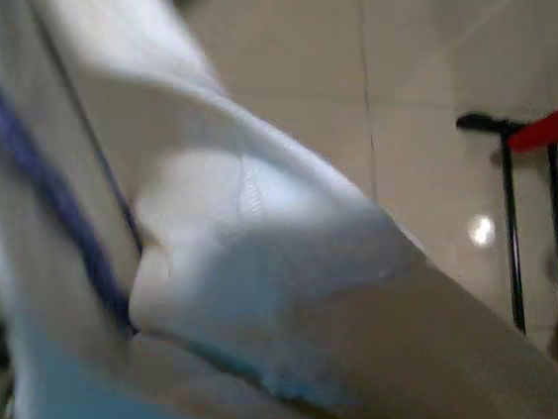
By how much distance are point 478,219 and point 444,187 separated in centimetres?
10.9

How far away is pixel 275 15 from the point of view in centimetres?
90.1

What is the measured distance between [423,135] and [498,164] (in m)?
0.203

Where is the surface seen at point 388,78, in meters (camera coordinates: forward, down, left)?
(0.928, -0.308, -0.256)

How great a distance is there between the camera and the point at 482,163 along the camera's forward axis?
951mm

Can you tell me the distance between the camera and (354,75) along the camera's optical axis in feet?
2.987

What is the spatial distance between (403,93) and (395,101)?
0.030 meters

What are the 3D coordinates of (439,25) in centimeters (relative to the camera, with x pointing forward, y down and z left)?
(98.0, -46.0, -40.1)

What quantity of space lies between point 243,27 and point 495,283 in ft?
2.674

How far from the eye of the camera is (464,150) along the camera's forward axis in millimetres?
946

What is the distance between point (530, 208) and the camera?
96.6 centimetres

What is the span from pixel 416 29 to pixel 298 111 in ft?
1.256

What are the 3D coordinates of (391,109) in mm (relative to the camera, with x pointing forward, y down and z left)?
(917, -232, -259)

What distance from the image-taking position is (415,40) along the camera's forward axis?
37.72 inches

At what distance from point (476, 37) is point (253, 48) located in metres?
0.576

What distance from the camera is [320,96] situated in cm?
88.6

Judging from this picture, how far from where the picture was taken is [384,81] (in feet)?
3.031

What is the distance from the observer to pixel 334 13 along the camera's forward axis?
36.44 inches
